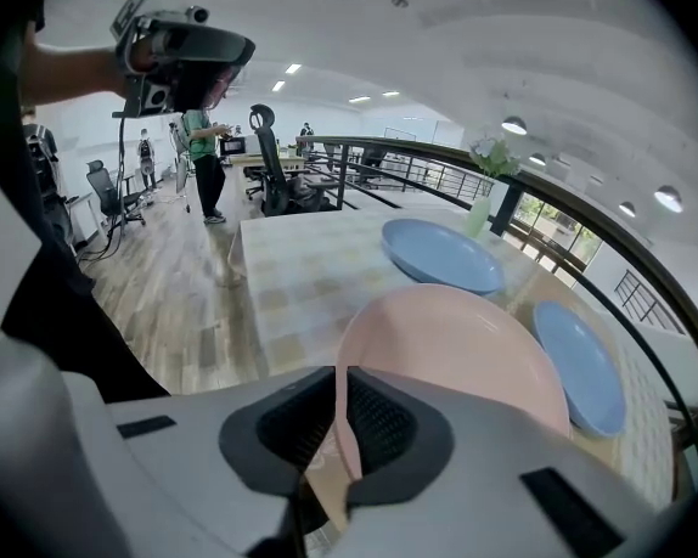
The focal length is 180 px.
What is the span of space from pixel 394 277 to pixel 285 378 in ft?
0.753

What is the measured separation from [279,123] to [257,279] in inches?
214.10

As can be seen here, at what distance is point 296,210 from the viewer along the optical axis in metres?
1.266

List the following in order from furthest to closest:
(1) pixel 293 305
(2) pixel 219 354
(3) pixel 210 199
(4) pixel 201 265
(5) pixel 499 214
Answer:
1. (3) pixel 210 199
2. (4) pixel 201 265
3. (2) pixel 219 354
4. (5) pixel 499 214
5. (1) pixel 293 305

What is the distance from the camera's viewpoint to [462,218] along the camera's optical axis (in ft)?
2.163

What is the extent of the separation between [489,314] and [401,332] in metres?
0.120

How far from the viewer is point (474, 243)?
14.60 inches

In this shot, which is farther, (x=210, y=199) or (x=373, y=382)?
(x=210, y=199)

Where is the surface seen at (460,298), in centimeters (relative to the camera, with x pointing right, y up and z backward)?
(12.8, -2.3, -19.4)

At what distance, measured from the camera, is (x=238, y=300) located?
3.812ft

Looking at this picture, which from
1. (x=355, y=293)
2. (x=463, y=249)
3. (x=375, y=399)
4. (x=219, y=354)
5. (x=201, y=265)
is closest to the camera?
(x=375, y=399)

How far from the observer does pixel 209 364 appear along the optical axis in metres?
0.790

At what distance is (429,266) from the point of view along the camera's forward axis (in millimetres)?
325

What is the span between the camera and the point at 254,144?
1.854 meters

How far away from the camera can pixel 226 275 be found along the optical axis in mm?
1337

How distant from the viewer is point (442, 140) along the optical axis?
4.095 m

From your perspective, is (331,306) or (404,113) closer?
(331,306)

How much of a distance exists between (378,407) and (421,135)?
6.210m

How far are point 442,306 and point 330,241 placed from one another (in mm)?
232

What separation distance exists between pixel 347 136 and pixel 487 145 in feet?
4.553

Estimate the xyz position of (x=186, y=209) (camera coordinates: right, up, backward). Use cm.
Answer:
(-263.5, 112.7, -228.0)

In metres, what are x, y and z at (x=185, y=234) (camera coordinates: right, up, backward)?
(-1.982, 0.544, -1.745)

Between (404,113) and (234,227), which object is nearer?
(234,227)
